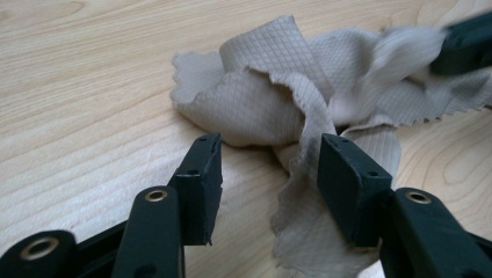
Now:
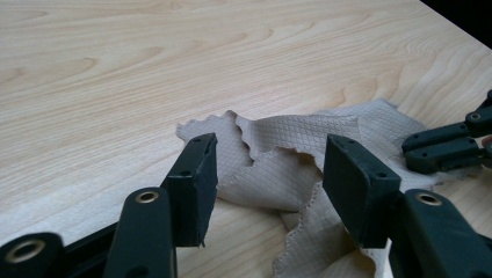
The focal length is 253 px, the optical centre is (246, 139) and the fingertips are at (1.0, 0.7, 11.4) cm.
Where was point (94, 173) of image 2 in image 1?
[84, 108]
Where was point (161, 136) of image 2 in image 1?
[155, 73]
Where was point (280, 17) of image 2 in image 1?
out of view
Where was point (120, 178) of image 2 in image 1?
[110, 113]
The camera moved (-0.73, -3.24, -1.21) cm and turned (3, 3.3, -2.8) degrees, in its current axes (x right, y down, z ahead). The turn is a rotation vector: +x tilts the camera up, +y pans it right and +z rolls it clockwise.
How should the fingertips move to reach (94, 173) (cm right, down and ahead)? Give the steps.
In image 1: (84, 108)
Lens distortion: small
With the camera's turn undone = (84, 108) rotated by (-3, -3.3, 2.8) degrees = (65, 112)
Parallax in y = 112 − 173 = -61 px
Pixels from centre = 112 − 139 = -27 px
Depth = (focal length × move down − pixels from centre × move ahead) ÷ parallax = (253 × (-3.24) − (-27) × (-1.21)) ÷ (-61) = (-819.72 − 32.67) ÷ (-61) = -852.39 ÷ (-61) = 14.0 cm
Right of the camera = (x − centre x) × depth ÷ focal length = (94 − 246) × 14.0 ÷ 253 = -8.4 cm
Down from the camera = (y − centre y) × depth ÷ focal length = (173 − 139) × 14.0 ÷ 253 = 1.9 cm
From the fingertips = (right, down, depth) − fingertips = (-8.4, 1.9, 14.0) − (1.0, 0.7, 11.4) = (-9.4, 1.2, 2.6) cm
If I closed now, would that point be between the fingertips? no
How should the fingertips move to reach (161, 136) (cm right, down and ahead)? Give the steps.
In image 1: (155, 73)
Lens distortion: small
With the camera's turn undone = (155, 73) rotated by (-3, -3.3, 2.8) degrees = (143, 81)
Parallax in y = 81 − 136 = -55 px
Pixels from centre = 81 − 139 = -58 px
Depth = (focal length × move down − pixels from centre × move ahead) ÷ parallax = (253 × (-3.24) − (-58) × (-1.21)) ÷ (-55) = (-819.72 − 70.18) ÷ (-55) = -889.9 ÷ (-55) = 16.2 cm
Right of the camera = (x − centre x) × depth ÷ focal length = (161 − 246) × 16.2 ÷ 253 = -5.4 cm
Down from the camera = (y − centre y) × depth ÷ focal length = (136 − 139) × 16.2 ÷ 253 = -0.2 cm
From the fingertips = (right, down, depth) − fingertips = (-5.4, -0.2, 16.2) − (1.0, 0.7, 11.4) = (-6.4, -0.9, 4.8) cm
If I closed now, would that point be between the fingertips? no
